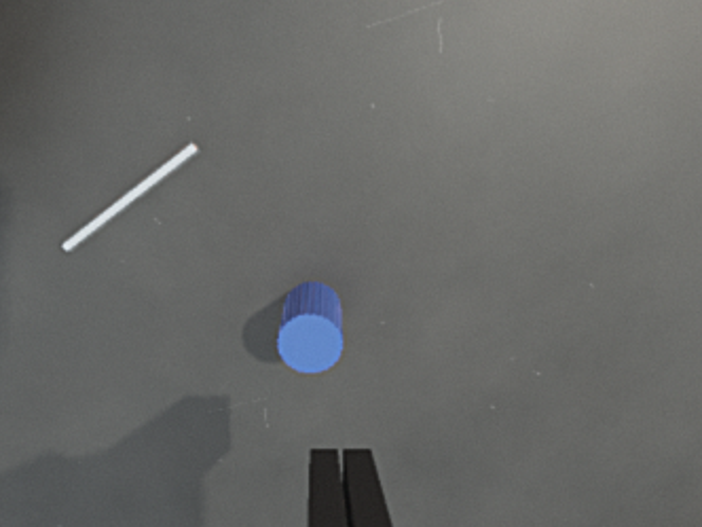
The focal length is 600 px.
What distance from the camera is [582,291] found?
22.8 cm

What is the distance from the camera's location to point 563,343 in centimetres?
23.4

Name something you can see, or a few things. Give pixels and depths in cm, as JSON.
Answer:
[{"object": "cap", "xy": [311, 329], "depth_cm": 19.4}]

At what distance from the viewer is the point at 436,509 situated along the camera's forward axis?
25.6 centimetres

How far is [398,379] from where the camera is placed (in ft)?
0.775

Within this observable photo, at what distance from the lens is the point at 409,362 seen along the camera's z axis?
234 millimetres

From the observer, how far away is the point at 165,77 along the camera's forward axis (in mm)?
199

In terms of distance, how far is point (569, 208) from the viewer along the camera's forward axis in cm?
21.8

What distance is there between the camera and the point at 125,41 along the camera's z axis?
195mm
